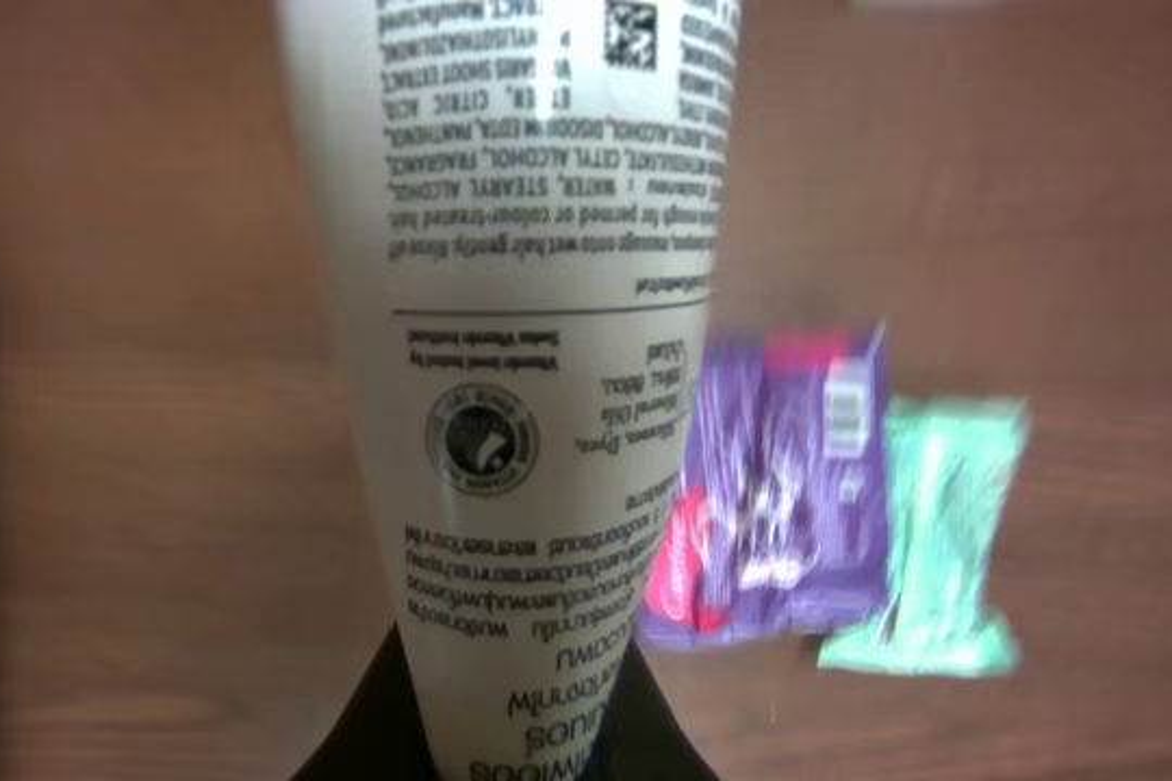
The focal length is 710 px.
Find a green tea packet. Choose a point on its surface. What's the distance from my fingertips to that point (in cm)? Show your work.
Where the fingertips would meet: pixel (481, 642), depth ≈ 9.5 cm
Green tea packet: pixel (956, 441), depth ≈ 31.7 cm
Forward = object depth - fingertip depth = 31.7 - 9.5 = 22.2 cm
Right of the fingertips ≈ 21.3 cm
Down from the fingertips ≈ -1.2 cm
Distance = sqrt(forward^2 + right^2 + down^2) = sqrt(22.2^2 + 21.3^2 + (-1.2)^2) = 30.8 cm
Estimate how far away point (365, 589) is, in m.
0.344
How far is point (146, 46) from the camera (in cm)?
35.2
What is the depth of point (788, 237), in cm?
35.1
